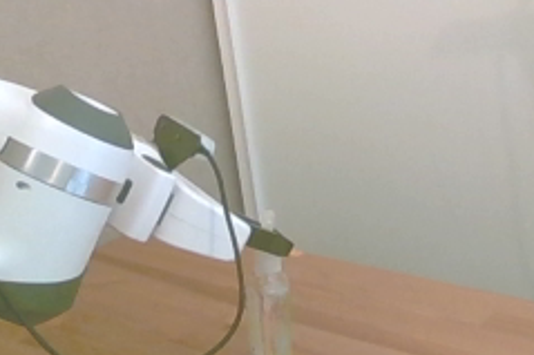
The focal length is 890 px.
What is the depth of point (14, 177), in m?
0.655
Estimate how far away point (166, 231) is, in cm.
74.8
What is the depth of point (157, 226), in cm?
75.3
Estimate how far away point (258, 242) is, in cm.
87.0
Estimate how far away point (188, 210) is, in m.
0.748
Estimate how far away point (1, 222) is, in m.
0.650
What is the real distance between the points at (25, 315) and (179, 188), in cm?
16.6
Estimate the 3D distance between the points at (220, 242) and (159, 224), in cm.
5.4
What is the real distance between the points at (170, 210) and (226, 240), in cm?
5.4
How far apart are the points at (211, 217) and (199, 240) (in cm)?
2.1
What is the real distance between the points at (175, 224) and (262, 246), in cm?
15.0
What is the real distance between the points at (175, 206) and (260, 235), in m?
0.143
